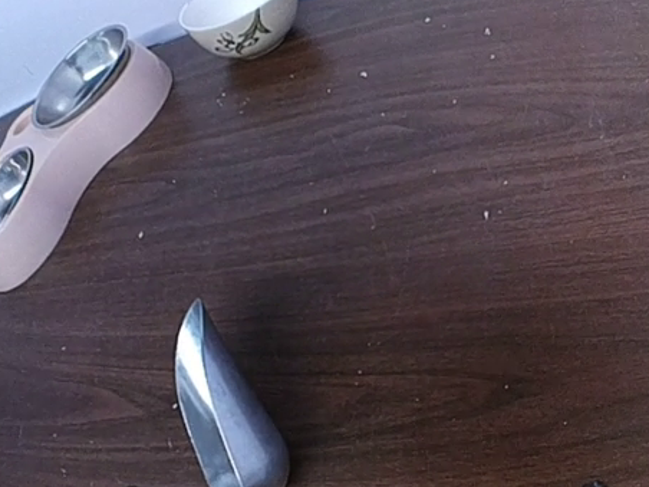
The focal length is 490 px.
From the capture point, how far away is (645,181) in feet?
0.846

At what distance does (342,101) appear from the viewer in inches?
14.88

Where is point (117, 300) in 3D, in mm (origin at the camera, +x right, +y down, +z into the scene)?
(-161, 43, 353)

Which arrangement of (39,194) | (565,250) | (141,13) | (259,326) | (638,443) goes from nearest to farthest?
(638,443)
(565,250)
(259,326)
(39,194)
(141,13)

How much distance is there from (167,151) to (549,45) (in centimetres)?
34.1

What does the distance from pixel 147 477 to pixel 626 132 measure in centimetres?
38.8

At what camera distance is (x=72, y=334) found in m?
0.354

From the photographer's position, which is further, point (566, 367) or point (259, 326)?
point (259, 326)

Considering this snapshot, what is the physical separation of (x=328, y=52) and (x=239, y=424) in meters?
0.334

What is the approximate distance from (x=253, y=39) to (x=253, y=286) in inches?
9.17

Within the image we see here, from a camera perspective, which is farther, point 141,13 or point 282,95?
point 141,13

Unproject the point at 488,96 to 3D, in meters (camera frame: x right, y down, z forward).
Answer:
(0.119, -0.108, 0.333)

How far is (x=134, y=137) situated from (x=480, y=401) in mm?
397

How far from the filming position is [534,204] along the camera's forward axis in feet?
0.910

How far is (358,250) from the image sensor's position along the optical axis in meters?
0.303

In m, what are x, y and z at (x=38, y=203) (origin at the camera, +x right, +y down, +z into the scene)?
(-0.268, -0.039, 0.402)

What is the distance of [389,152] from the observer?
335 mm

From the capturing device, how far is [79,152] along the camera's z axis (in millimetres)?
429

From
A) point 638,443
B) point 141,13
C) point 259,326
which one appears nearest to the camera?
point 638,443

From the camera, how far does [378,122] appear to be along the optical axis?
1.159 feet

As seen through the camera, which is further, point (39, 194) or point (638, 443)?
point (39, 194)

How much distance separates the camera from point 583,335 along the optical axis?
0.229 metres

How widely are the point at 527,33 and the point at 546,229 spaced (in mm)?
192
